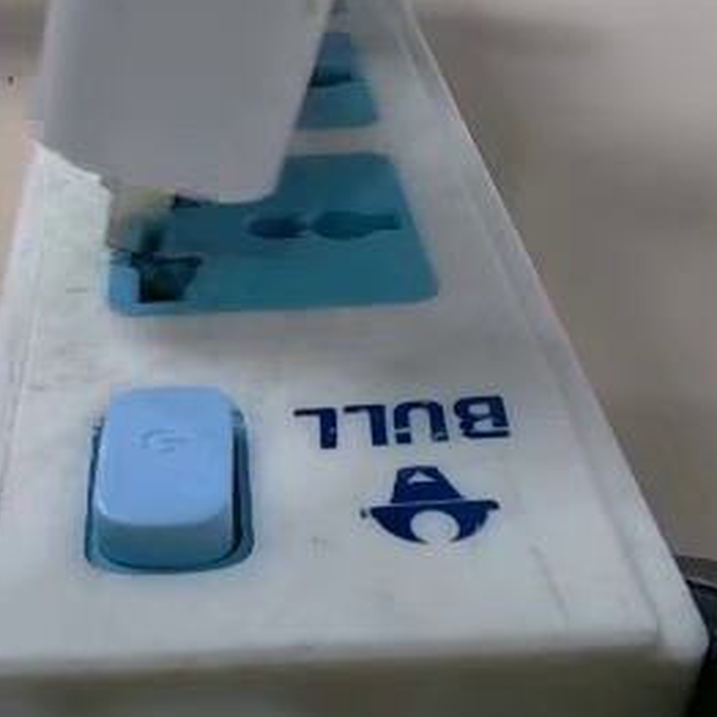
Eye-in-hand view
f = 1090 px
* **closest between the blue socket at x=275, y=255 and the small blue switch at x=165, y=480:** small blue switch
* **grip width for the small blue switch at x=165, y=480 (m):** 0.010
